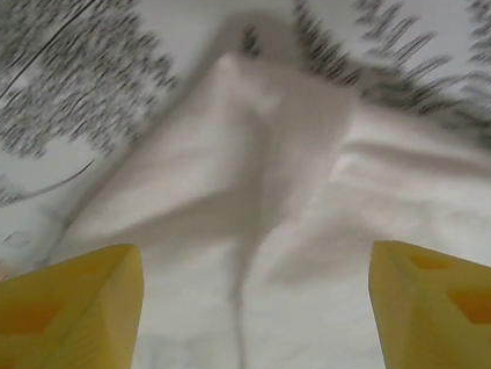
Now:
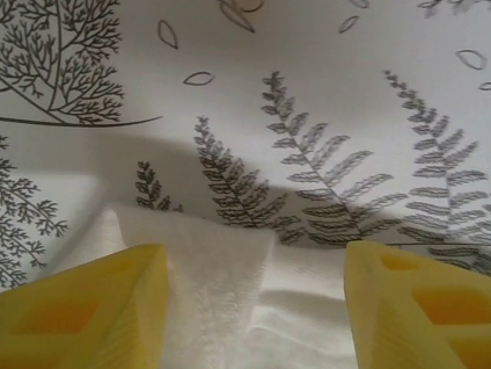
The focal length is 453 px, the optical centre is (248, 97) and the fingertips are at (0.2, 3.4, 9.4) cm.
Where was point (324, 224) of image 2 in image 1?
[393, 97]
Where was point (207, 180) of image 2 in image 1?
[301, 47]
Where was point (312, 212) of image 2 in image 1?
[382, 86]
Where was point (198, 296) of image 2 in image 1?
[295, 139]
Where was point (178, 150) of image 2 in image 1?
[279, 17]
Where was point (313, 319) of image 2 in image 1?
[387, 165]
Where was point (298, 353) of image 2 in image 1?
[370, 202]
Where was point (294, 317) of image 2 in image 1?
[371, 162]
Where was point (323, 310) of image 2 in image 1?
[396, 158]
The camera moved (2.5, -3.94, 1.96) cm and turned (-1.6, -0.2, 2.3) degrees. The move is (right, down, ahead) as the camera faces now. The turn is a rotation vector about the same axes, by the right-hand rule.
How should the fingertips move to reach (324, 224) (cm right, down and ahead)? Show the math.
Same point in image 1: (393, 97)
Lens distortion: small
Corrected for the turn = (393, 97) rotated by (1.6, 0.2, -2.3) degrees = (394, 78)
Shift in y = 78 - 224 = -146 px
Pixels from centre = 78 - 97 = -19 px
Depth = (focal length * move down - pixels from centre * move ahead) / shift = (453 * (-3.94) - (-19) * 1.96) / (-146) = (-1784.82 - (-37.24)) / (-146) = -1747.58 / (-146) = 12.0 cm
Right of the camera = (x - centre x) * depth / focal length = (324 - 248) * 12.0 / 453 = 2.0 cm
Down from the camera = (y - centre y) * depth / focal length = (224 - 97) * 12.0 / 453 = 3.4 cm
Offset = (right, down, depth) - fingertips = (2.0, 3.4, 12.0) - (0.2, 3.4, 9.4) = (1.8, 0.0, 2.6) cm
Would closing now pinch that exact spot? no
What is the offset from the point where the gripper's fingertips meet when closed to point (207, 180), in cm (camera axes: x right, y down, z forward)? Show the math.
Same point in image 1: (301, 47)
Lens distortion: small
Corrected for the turn = (301, 47) rotated by (1.6, 0.2, -2.3) degrees = (300, 32)
Shift in y = 32 - 180 = -148 px
Pixels from centre = 32 - 97 = -65 px
Depth = (focal length * move down - pixels from centre * move ahead) / shift = (453 * (-3.94) - (-65) * 1.96) / (-148) = (-1784.82 - (-127.4)) / (-148) = -1657.42 / (-148) = 11.2 cm
Right of the camera = (x - centre x) * depth / focal length = (207 - 248) * 11.2 / 453 = -1.0 cm
Down from the camera = (y - centre y) * depth / focal length = (180 - 97) * 11.2 / 453 = 2.1 cm
Offset = (right, down, depth) - fingertips = (-1.0, 2.1, 11.2) - (0.2, 3.4, 9.4) = (-1.2, -1.3, 1.8) cm
Would closing now pinch that exact spot? no
